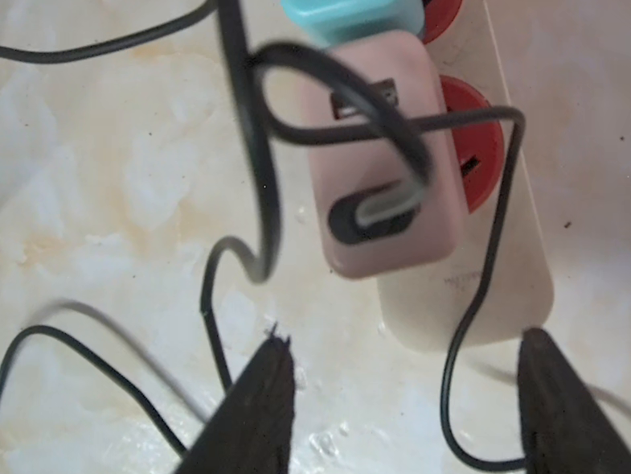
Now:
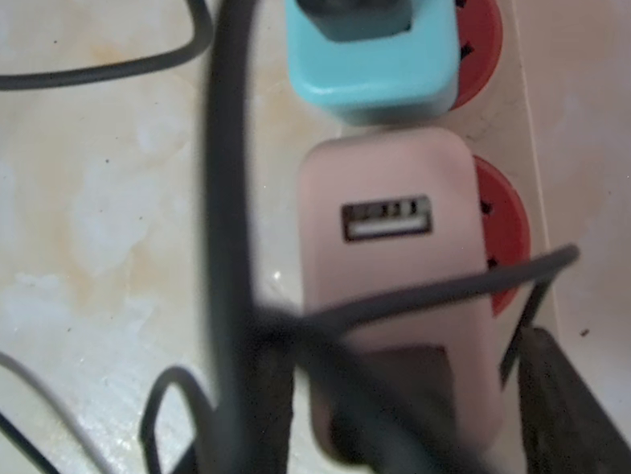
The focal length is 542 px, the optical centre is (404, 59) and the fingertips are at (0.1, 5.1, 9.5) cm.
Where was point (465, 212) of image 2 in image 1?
[424, 89]
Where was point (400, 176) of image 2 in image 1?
[371, 68]
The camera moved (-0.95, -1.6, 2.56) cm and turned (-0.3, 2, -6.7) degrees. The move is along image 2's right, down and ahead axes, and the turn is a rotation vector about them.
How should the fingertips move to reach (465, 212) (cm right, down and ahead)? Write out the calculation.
Match in image 1: (424, 89)
Lens distortion: small
Corrected for the turn = (424, 89) rotated by (0.3, -2, 6.7) degrees = (402, 87)
Disparity in y = 87 - 212 = -125 px
Pixels from centre = 87 - 59 = 28 px
Depth = (focal length * move down - pixels from centre * move ahead) / disparity = (542 * (-1.6) - 28 * 2.56) / (-125) = (-867.2 - 71.68) / (-125) = -938.88 / (-125) = 7.5 cm
Right of the camera = (x - centre x) * depth / focal length = (465 - 404) * 7.5 / 542 = 0.8 cm
Down from the camera = (y - centre y) * depth / focal length = (212 - 59) * 7.5 / 542 = 2.1 cm
Offset = (right, down, depth) - fingertips = (0.8, 2.1, 7.5) - (0.1, 5.1, 9.5) = (0.7, -3.0, -2.0) cm
Between the fingers? no
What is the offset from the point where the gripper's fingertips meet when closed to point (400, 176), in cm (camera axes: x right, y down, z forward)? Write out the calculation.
Match in image 1: (371, 68)
Lens distortion: small
Corrected for the turn = (371, 68) rotated by (0.3, -2, 6.7) degrees = (351, 60)
Disparity in y = 60 - 176 = -116 px
Pixels from centre = 60 - 59 = 1 px
Depth = (focal length * move down - pixels from centre * move ahead) / disparity = (542 * (-1.6) - 1 * 2.56) / (-116) = (-867.2 - 2.56) / (-116) = -869.76 / (-116) = 7.5 cm
Right of the camera = (x - centre x) * depth / focal length = (400 - 404) * 7.5 / 542 = -0.1 cm
Down from the camera = (y - centre y) * depth / focal length = (176 - 59) * 7.5 / 542 = 1.6 cm
Offset = (right, down, depth) - fingertips = (-0.1, 1.6, 7.5) - (0.1, 5.1, 9.5) = (-0.2, -3.5, -2.0) cm
Between the fingers? no
